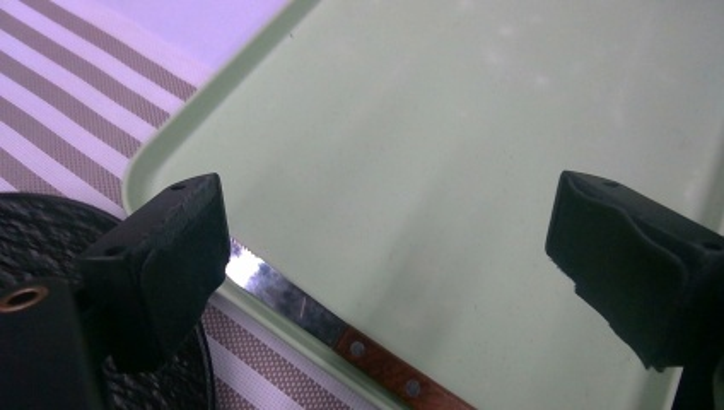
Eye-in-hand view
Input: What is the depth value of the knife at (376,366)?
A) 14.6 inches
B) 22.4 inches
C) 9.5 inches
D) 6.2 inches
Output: D)
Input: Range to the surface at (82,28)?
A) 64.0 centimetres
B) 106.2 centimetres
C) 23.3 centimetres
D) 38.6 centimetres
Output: C)
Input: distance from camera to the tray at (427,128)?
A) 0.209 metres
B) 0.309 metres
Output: A)
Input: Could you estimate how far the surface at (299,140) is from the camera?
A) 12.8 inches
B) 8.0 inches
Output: B)
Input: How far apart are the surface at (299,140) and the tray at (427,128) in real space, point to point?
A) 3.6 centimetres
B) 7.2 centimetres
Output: B)
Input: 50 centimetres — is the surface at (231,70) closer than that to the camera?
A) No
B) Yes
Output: B)
